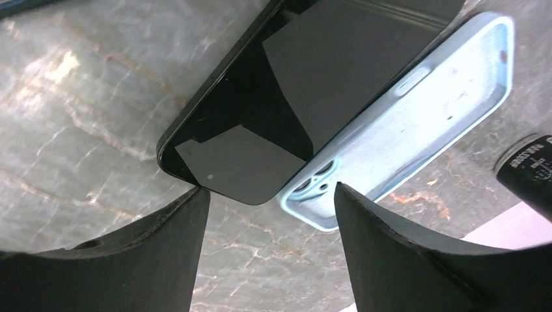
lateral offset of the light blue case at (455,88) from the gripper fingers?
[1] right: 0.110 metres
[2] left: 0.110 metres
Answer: [1] right: 0.110 metres
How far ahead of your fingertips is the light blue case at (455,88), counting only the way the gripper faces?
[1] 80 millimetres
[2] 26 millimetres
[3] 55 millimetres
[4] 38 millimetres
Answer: [3] 55 millimetres
